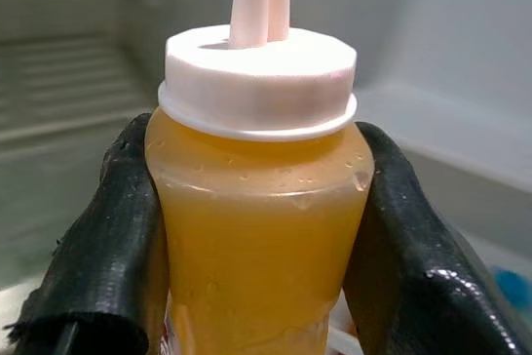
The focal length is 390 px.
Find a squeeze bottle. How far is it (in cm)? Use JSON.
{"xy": [260, 163], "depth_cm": 6.0}
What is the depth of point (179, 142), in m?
0.066
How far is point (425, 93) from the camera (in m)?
0.282
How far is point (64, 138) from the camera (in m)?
0.438
